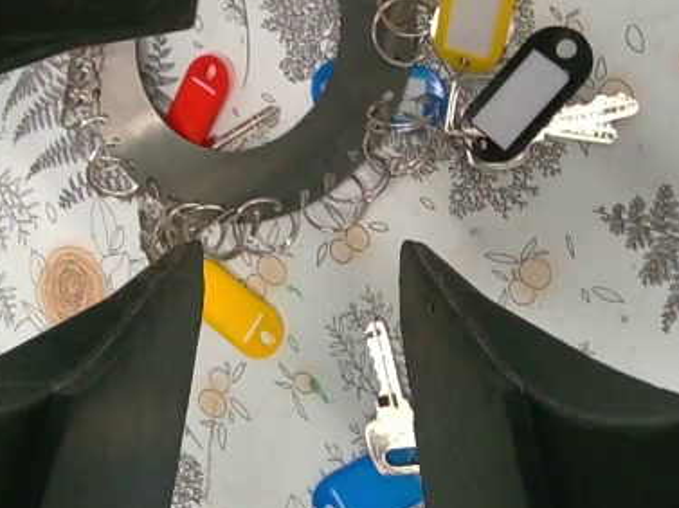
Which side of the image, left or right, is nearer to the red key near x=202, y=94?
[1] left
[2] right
1

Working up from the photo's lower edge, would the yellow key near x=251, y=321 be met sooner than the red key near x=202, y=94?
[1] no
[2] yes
2

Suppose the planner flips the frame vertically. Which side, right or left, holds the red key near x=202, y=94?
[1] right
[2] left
2

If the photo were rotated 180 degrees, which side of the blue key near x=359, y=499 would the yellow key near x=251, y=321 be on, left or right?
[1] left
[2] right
2

